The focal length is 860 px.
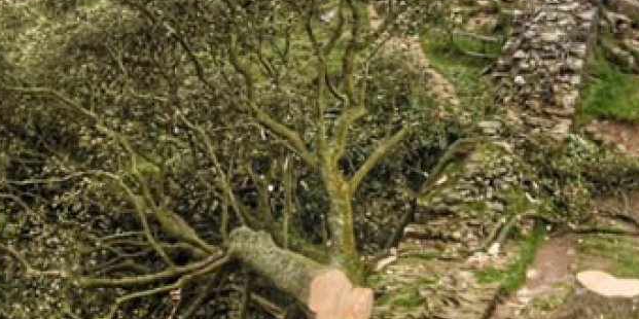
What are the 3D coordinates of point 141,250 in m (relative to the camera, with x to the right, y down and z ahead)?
(-4.09, 2.08, 19.68)

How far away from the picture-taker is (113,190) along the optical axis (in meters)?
18.7

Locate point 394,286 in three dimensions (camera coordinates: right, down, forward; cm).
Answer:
(150, 255, 1768)

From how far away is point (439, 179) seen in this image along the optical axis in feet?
74.3

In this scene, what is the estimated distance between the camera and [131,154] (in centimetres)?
1848

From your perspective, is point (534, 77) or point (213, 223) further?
point (534, 77)

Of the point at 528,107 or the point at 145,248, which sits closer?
the point at 145,248

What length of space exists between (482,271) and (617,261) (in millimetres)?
3193

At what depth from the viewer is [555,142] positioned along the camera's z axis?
2343 centimetres

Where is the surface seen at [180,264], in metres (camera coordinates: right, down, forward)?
(-3.19, 2.41, 19.77)

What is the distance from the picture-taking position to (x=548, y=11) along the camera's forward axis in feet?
93.5

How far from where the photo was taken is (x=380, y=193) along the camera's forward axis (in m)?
22.9

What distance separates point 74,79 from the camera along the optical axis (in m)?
19.7

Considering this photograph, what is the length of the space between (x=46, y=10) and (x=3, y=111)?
339 cm

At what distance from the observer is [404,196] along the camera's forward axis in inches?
874

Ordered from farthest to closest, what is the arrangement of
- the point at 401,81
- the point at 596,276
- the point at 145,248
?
the point at 401,81 → the point at 145,248 → the point at 596,276

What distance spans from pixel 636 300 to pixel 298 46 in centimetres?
1988

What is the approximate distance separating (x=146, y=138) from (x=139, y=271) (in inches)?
123

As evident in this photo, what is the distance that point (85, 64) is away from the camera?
768 inches

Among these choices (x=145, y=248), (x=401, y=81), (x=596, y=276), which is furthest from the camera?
(x=401, y=81)

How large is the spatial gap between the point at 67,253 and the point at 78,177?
8.69 feet

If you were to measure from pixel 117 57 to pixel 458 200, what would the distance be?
8.90 metres

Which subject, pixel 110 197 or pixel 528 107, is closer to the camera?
pixel 110 197
